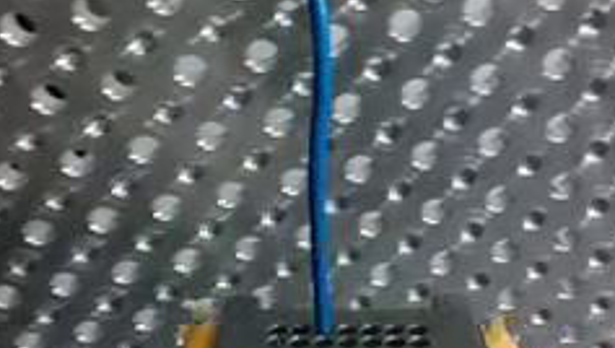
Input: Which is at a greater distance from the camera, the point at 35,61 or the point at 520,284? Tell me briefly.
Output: The point at 520,284, I'd say.
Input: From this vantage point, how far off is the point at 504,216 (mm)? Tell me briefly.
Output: Roughly 244 millimeters from the viewpoint.
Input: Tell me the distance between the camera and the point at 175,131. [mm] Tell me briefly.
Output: Around 227 millimeters.
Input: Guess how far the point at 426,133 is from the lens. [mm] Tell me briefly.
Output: Maybe 230 millimeters.
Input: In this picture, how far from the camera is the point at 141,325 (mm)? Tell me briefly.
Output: It's roughly 260 millimeters from the lens.
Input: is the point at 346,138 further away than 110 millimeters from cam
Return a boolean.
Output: True
